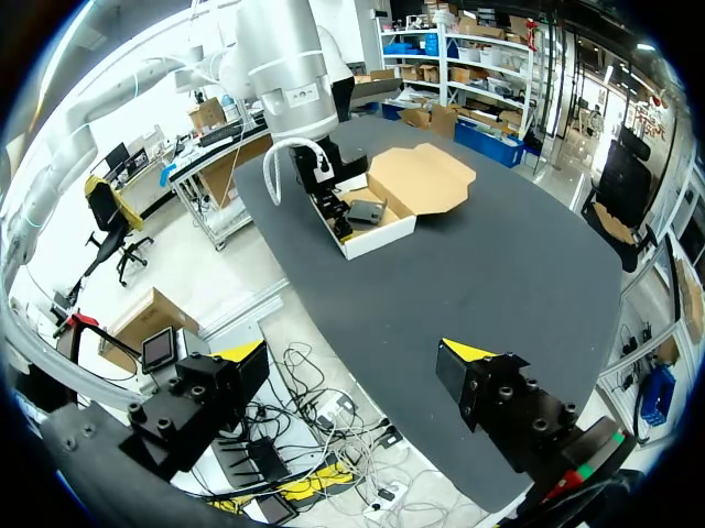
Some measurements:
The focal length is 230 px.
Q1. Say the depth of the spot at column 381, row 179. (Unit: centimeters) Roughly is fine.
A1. 49 cm

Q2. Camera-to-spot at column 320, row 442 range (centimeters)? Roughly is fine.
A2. 72 cm

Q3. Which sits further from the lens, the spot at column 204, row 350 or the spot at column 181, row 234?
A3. the spot at column 181, row 234

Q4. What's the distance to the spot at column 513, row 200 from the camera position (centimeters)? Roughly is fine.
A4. 47 cm

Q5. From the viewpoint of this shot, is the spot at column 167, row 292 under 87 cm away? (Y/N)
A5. N

